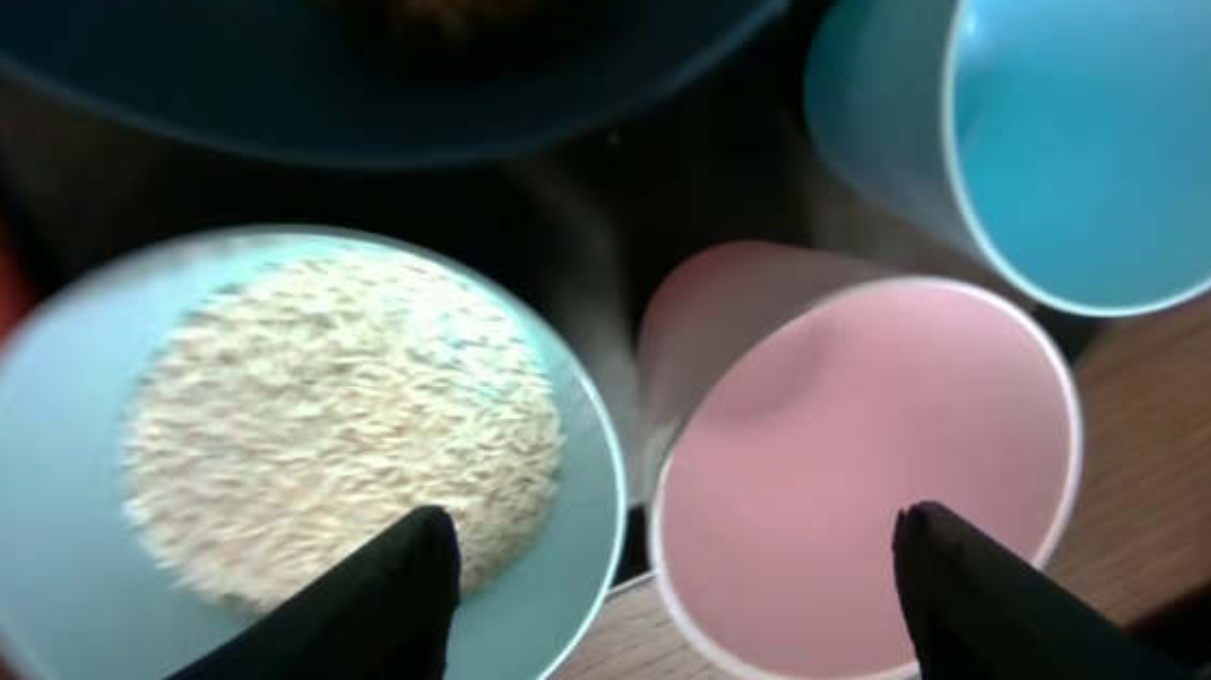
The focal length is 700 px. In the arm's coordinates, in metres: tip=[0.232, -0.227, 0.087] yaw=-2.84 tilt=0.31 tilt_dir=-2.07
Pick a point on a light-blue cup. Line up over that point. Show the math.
Light-blue cup: pixel (1084, 76)
Going straight down, the gripper lands at: (650, 484)
Error right in the image: about 0.102 m
Error up in the image: about 0.067 m
Image right, in the arm's axes = (cos(yaw), sin(yaw)) = (cos(-2.84), sin(-2.84)) = (-0.955, -0.297)
Image up, in the arm's axes = (-sin(yaw), cos(yaw)) = (0.297, -0.955)
Move = error right * image right + error up * image up = 0.102 * (-0.955, -0.297) + 0.067 * (0.297, -0.955) = (-0.078, -0.094) m
Target = tip + move = (0.232, -0.227) + (-0.078, -0.094) = (0.154, -0.321) m
Length of the move = sqrt((-0.078)^2 + (-0.094)^2) = 0.122 m
Already lined up (within 0.02 m)? 0.122 >= 0.02, so no
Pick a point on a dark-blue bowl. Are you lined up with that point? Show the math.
Dark-blue bowl: pixel (152, 11)
Going straight down, the gripper lands at: (650, 484)
Error right in the image: about -0.084 m
Error up in the image: about 0.074 m
Image right, in the arm's axes = (cos(yaw), sin(yaw)) = (cos(-2.84), sin(-2.84)) = (-0.955, -0.297)
Image up, in the arm's axes = (-sin(yaw), cos(yaw)) = (0.297, -0.955)
Move = error right * image right + error up * image up = -0.084 * (-0.955, -0.297) + 0.074 * (0.297, -0.955) = (0.102, -0.046) m
Target = tip + move = (0.232, -0.227) + (0.102, -0.046) = (0.334, -0.273) m
Length of the move = sqrt(0.102^2 + (-0.046)^2) = 0.112 m
Lined up (within 0.02 m)? 0.112 >= 0.02, so no
